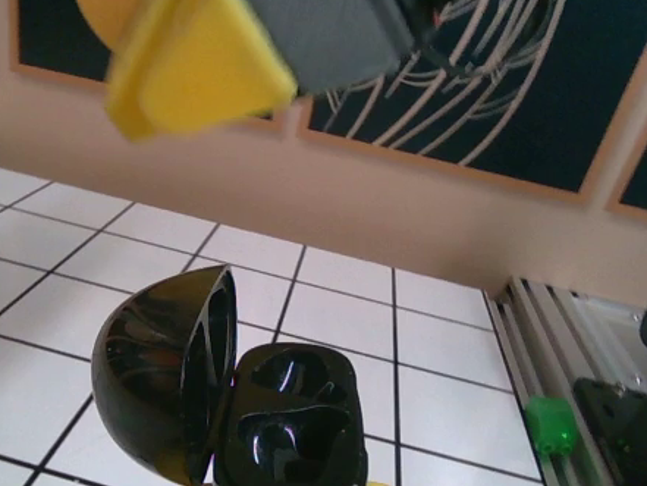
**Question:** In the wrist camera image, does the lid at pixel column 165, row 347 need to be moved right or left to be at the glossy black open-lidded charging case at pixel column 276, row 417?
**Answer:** right

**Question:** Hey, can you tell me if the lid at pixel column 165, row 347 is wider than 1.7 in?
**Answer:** no

